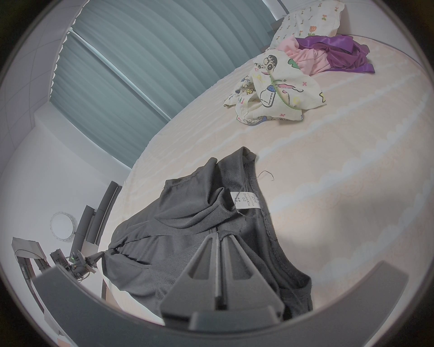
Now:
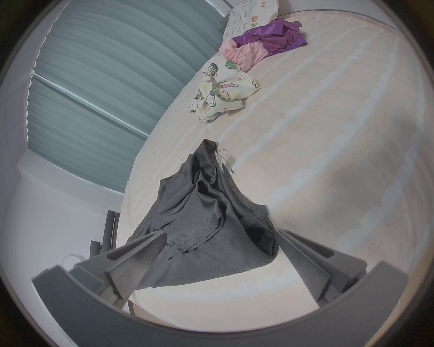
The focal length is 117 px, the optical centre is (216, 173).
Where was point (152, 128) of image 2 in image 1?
[176, 113]
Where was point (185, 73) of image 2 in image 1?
[224, 66]
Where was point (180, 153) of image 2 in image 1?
[201, 152]
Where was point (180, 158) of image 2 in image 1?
[199, 158]
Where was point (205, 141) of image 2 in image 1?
[243, 149]
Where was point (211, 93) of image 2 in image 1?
[270, 89]
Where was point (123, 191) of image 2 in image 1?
[131, 167]
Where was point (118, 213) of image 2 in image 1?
[120, 187]
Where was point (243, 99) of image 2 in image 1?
[303, 111]
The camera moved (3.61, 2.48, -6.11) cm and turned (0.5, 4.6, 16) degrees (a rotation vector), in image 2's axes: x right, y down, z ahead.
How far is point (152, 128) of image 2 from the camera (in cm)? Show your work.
Same point in image 1: (176, 113)
Lens distortion: too large to triangulate
Depth by eye ≈ 144.3 cm
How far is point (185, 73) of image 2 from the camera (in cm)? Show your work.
Same point in image 1: (224, 66)
Lens distortion: too large to triangulate
Depth by eye ≈ 108.4 cm
